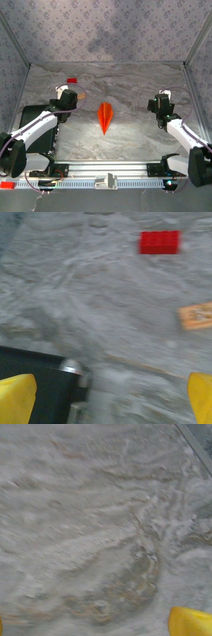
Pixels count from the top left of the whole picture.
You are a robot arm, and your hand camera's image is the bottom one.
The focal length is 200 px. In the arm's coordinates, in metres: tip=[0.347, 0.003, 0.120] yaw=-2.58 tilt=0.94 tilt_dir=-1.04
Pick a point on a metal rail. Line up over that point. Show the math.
Metal rail: pixel (210, 461)
Where the gripper would land: (81, 634)
Gap right in the image ≈ 0.231 m
Gap up in the image ≈ 0.273 m
Image right, in the arm's axes = (cos(yaw), sin(yaw)) = (cos(-2.58), sin(-2.58)) = (-0.846, -0.533)
Image up, in the arm's axes = (-sin(yaw), cos(yaw)) = (0.533, -0.846)
Move = gap right × image right + gap up × image up = 0.231 × (-0.846, -0.533) + 0.273 × (0.533, -0.846) = (-0.050, -0.354) m
Goal = tip + move = (0.347, 0.003) + (-0.050, -0.354) = (0.297, -0.351) m
Distance to move = √((-0.050)² + (-0.354)²) = 0.358 m
Lined up before moving (within 0.02 m)? 0.358 ≥ 0.02, so no
